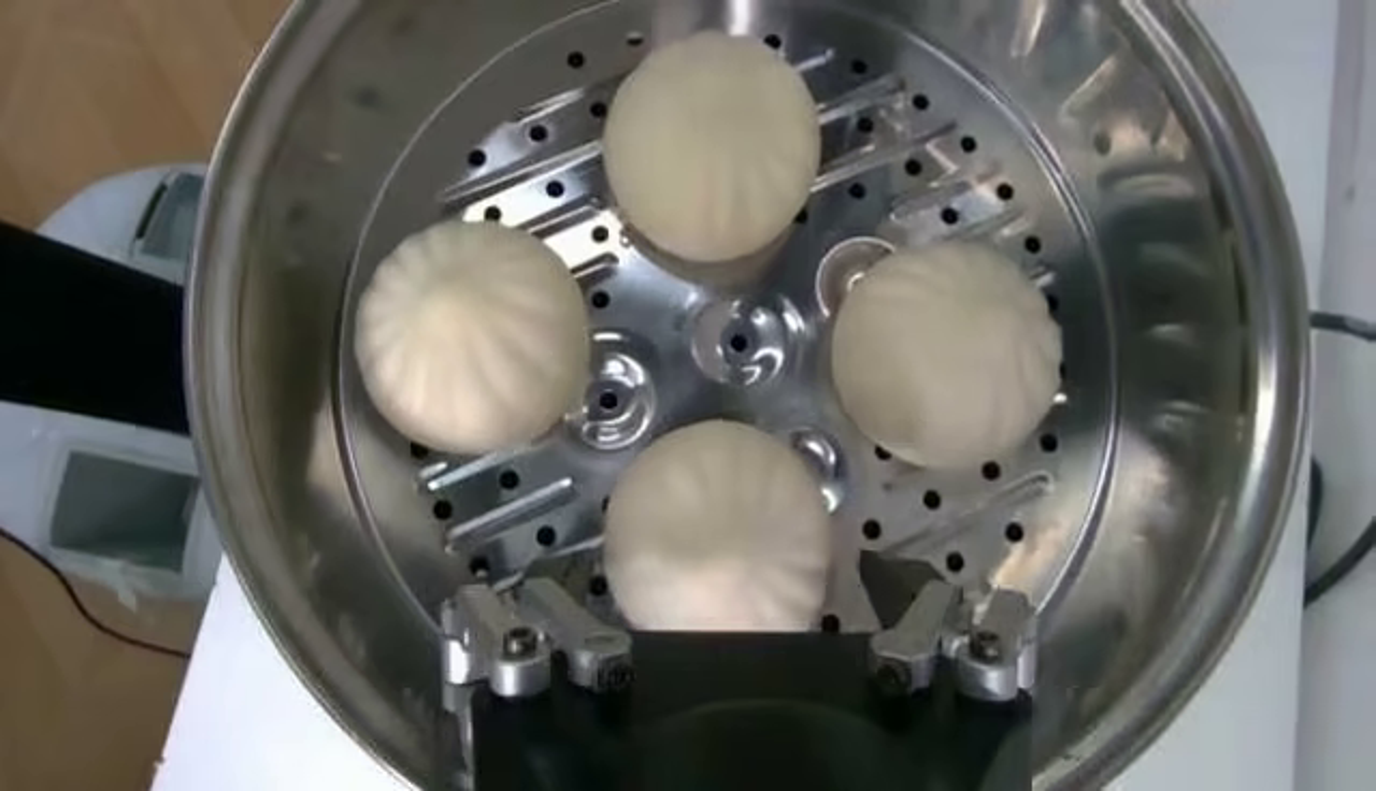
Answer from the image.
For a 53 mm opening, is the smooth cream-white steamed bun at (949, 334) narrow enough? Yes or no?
no
